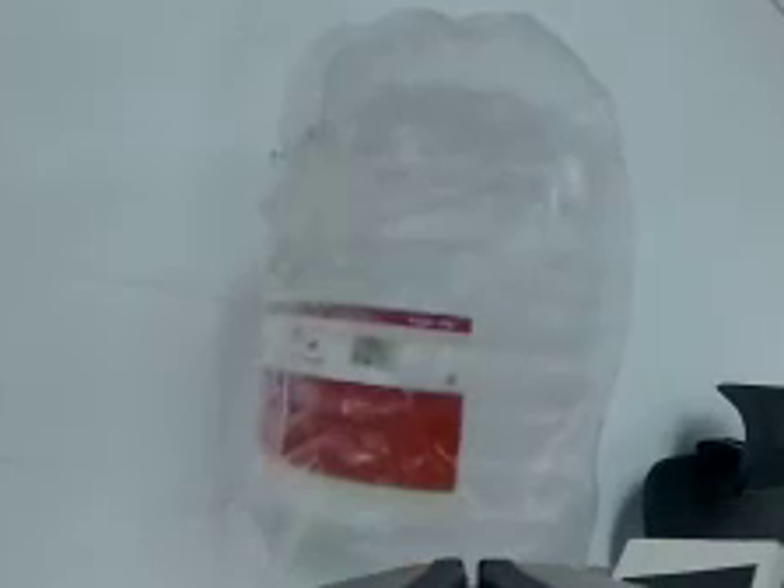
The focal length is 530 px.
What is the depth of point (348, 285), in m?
0.274
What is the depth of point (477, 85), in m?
0.272
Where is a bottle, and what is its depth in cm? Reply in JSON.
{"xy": [432, 341], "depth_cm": 26.8}
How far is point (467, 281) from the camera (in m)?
0.271
